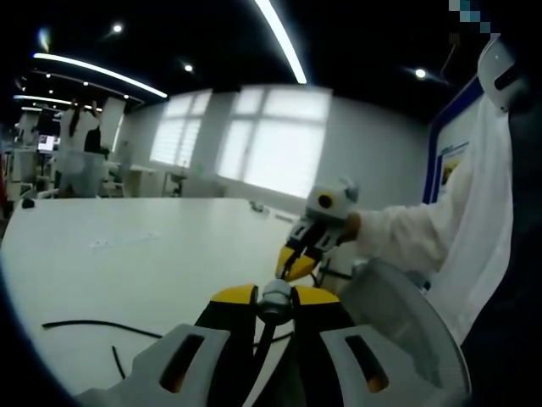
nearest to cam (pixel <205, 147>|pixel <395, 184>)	Pixel <395, 184>.
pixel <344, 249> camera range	2.22 meters.
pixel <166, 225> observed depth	0.72 meters.
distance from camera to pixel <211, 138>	2.83 meters.
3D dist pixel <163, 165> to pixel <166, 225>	3.24 meters.
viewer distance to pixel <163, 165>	3.23 meters.
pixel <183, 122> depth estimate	3.02 meters.
